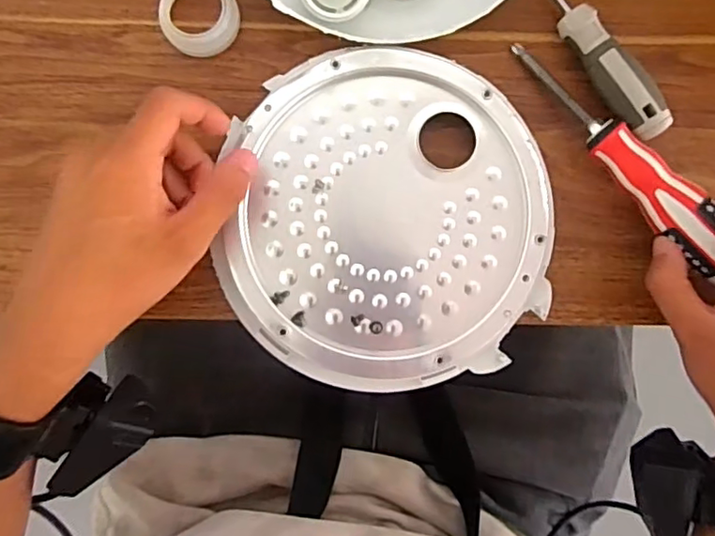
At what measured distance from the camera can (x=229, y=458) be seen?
463 millimetres

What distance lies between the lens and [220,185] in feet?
0.954

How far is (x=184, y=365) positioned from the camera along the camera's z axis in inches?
20.12

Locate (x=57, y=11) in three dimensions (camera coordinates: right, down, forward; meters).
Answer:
(-0.180, -0.154, 0.346)

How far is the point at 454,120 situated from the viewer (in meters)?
0.333

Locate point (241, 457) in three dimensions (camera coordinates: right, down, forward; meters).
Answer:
(-0.087, 0.142, 0.461)

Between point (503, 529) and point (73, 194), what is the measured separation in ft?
1.284

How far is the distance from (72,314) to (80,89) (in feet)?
0.505

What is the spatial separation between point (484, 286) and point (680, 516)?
0.178 meters

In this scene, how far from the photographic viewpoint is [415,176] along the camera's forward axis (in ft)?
1.099

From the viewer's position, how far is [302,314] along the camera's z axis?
0.337 meters

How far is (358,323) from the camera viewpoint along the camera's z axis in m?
0.337

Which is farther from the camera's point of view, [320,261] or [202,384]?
[202,384]

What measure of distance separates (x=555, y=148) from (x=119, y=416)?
28.6 cm

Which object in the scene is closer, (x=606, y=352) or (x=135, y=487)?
(x=135, y=487)

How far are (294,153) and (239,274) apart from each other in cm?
7.6

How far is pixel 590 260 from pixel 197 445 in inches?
12.72

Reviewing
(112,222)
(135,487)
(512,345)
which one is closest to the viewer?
(112,222)

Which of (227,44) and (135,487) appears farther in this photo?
(135,487)

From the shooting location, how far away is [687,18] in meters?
0.346

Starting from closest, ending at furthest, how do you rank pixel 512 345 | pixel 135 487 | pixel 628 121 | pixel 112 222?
pixel 112 222 → pixel 628 121 → pixel 135 487 → pixel 512 345

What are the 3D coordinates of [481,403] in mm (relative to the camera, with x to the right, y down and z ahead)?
(105, 112, 498)

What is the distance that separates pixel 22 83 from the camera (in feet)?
1.145
